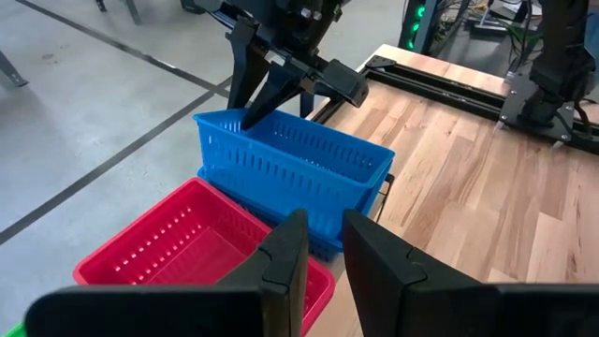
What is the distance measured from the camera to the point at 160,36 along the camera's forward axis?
8.842ft

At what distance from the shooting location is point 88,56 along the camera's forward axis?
2.475m

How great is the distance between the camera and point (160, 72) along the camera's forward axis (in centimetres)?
231.4

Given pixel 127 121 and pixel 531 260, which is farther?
pixel 127 121

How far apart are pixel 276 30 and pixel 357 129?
0.393 m

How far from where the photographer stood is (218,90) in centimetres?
215.5

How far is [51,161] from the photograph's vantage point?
1.713 m

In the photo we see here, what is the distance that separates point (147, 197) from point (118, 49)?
1.736m

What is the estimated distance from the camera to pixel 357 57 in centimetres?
252.9

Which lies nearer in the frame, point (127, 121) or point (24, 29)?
point (127, 121)

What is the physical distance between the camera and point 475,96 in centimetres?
68.0

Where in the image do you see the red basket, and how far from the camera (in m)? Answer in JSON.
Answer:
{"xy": [178, 245], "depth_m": 0.280}

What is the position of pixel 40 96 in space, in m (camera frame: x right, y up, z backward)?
(-1.845, 0.524, -2.118)

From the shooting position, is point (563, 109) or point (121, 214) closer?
point (563, 109)

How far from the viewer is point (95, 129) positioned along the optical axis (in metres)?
1.888

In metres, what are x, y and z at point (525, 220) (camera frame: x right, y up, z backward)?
(0.363, -0.080, -0.486)

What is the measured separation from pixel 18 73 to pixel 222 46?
4.902 ft

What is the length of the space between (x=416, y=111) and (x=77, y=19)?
3.619 metres
